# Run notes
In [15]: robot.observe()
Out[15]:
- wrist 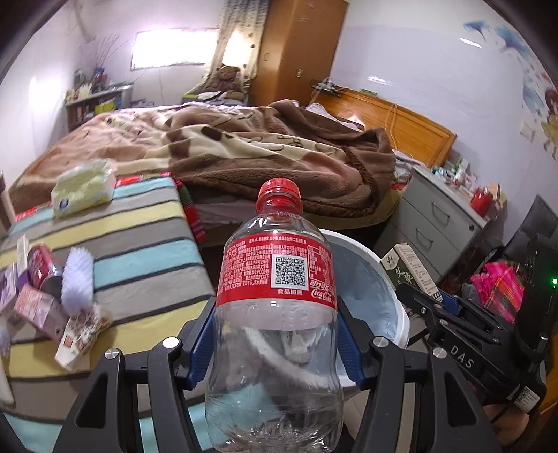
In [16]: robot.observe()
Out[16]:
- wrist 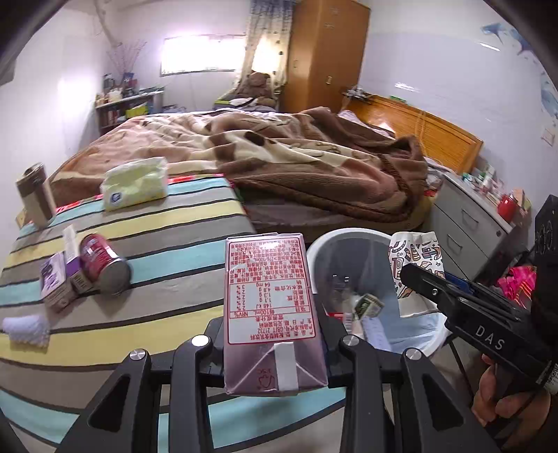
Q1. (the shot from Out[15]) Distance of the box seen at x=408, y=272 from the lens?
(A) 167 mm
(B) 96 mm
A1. A

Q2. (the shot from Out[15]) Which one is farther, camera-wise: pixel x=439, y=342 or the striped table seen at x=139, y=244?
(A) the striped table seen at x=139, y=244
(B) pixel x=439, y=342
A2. A

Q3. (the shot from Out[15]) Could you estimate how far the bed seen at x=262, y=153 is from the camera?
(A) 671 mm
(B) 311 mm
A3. A

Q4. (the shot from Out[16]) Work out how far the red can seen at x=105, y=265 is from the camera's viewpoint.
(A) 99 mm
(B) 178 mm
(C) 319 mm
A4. B

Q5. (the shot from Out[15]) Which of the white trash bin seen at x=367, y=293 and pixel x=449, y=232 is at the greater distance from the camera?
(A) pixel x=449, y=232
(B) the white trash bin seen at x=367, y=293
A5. A

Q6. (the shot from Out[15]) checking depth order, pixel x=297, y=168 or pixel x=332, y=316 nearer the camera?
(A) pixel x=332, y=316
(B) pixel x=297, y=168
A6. A

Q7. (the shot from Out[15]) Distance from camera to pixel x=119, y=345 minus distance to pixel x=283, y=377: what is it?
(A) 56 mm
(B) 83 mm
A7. B

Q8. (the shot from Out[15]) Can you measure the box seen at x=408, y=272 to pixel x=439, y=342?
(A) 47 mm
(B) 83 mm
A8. B

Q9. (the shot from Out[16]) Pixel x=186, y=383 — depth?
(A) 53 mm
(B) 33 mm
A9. A

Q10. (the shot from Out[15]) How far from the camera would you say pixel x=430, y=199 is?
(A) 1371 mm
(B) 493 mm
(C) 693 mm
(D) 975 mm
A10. C

